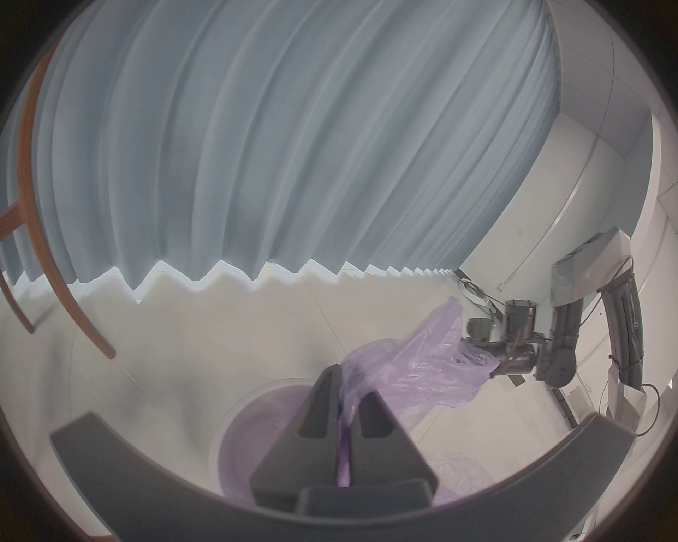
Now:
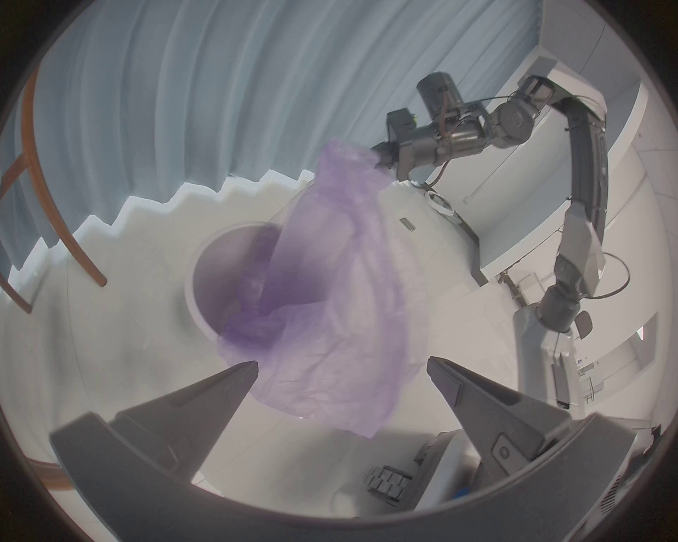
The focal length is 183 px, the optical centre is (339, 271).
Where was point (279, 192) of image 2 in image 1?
[317, 286]
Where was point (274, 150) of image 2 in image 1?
[318, 241]
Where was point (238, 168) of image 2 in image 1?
[278, 256]
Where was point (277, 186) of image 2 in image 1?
[315, 278]
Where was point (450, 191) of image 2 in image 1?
[483, 278]
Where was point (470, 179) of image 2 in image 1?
[504, 265]
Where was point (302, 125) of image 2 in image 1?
[349, 220]
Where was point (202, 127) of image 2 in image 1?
[247, 211]
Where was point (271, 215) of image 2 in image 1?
[306, 314]
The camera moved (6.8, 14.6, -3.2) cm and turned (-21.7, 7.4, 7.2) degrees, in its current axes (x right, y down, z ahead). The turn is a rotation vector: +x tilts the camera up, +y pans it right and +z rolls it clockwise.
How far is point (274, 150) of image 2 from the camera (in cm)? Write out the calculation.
Match in image 1: (318, 241)
Lens distortion: too large to triangulate
Depth ≈ 68.5 cm
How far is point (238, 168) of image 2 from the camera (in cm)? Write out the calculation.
Match in image 1: (278, 256)
Lens distortion: too large to triangulate
Depth ≈ 62.3 cm
